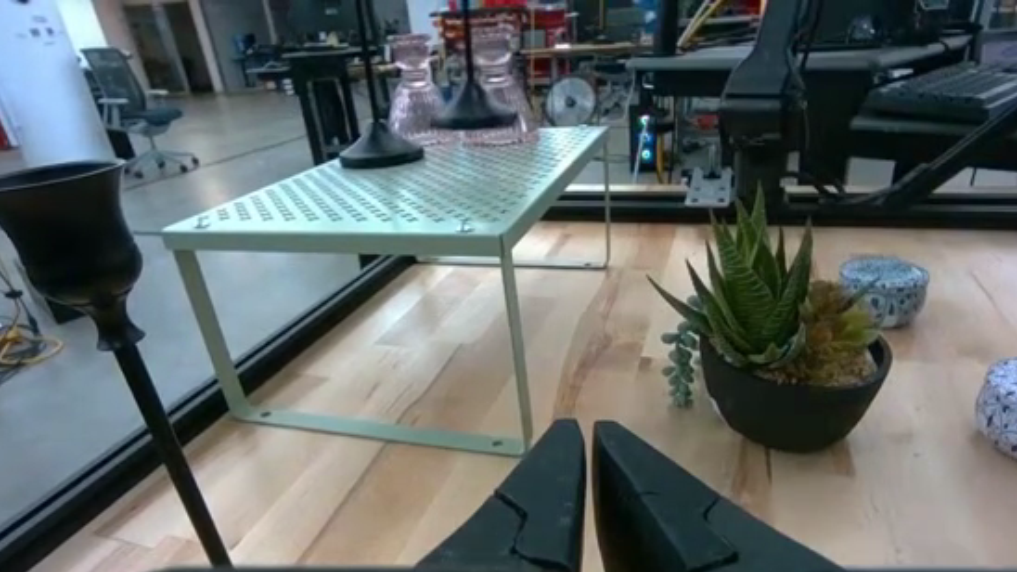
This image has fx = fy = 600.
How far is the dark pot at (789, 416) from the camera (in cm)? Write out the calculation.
Real size ≈ 8.9 cm
Opposite edges: (709, 395), (875, 395)
Size in pixels = 875 − 709 = 166 px
Depth = focal length × real size ÷ size in pixels = 600 × 8.9 ÷ 166 = 32.2 cm
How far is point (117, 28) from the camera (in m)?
3.612
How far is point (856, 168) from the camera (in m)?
1.008
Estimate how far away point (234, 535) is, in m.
0.321
